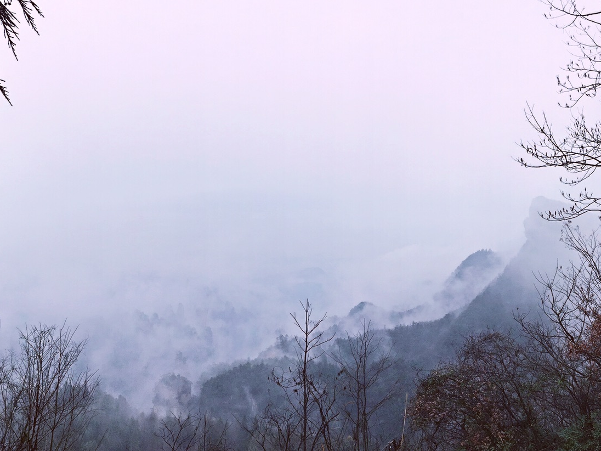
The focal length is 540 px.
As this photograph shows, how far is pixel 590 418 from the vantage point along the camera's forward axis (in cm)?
1152

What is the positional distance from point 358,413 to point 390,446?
42cm

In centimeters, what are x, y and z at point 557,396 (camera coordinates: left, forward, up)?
(-556, 1269, -377)

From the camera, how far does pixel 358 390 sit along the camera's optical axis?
18.6 feet

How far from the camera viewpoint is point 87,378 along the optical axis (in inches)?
264

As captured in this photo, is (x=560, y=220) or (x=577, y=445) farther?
(x=577, y=445)

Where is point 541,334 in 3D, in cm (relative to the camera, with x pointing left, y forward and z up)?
(-560, 1361, -258)

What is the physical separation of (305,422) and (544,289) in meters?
12.1

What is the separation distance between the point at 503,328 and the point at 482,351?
37.5 feet

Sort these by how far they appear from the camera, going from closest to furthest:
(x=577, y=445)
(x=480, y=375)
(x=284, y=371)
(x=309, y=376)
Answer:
(x=309, y=376), (x=284, y=371), (x=577, y=445), (x=480, y=375)

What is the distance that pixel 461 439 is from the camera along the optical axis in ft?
41.9

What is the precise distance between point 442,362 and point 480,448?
9.00 feet

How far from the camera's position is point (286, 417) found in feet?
19.5

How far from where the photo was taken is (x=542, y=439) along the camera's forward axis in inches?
480

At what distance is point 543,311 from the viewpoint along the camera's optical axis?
13.9 meters

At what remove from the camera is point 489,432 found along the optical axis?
481 inches

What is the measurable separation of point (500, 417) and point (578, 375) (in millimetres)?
1859

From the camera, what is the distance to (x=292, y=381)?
19.1 ft

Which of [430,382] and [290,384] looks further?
[430,382]

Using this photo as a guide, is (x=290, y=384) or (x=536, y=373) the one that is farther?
(x=536, y=373)

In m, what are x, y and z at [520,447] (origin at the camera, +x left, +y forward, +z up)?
(-4.53, 12.05, -4.67)

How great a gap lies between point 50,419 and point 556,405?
418 inches

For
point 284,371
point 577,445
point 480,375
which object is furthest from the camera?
point 480,375
